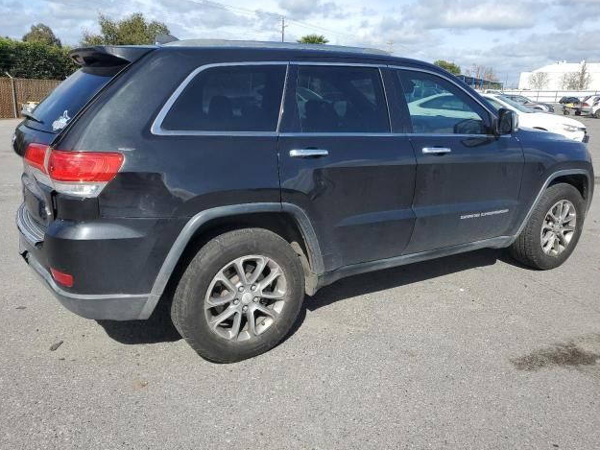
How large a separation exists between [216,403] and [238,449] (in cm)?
40

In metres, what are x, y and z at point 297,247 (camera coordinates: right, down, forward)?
(-0.02, 0.15, 3.53)

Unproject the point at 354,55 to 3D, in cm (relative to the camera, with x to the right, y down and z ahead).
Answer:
(38, -118, 369)

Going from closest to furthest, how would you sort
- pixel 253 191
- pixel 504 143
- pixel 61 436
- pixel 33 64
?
pixel 61 436, pixel 253 191, pixel 504 143, pixel 33 64

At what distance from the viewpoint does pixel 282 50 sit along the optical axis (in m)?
3.38

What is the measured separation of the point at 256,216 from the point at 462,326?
1757mm

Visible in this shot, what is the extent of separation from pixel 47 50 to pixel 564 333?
1051 inches

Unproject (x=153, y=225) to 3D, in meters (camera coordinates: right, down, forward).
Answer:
(-0.79, 0.01, 2.85)

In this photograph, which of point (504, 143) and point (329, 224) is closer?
point (329, 224)

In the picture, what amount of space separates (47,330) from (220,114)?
1.94m

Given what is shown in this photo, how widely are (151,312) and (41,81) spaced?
80.0 feet

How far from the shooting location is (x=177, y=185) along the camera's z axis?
2868mm

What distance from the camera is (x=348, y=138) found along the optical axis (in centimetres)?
350

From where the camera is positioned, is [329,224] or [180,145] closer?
[180,145]

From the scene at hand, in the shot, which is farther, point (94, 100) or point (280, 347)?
point (280, 347)

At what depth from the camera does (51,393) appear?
293cm

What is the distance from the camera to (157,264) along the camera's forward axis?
2923 mm

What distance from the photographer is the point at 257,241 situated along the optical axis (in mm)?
3202

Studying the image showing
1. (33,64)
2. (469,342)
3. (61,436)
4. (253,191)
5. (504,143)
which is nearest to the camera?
(61,436)

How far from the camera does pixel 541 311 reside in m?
4.17

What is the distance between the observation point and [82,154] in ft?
8.98

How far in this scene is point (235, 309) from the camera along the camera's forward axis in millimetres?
3246

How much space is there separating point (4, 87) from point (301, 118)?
23598 mm
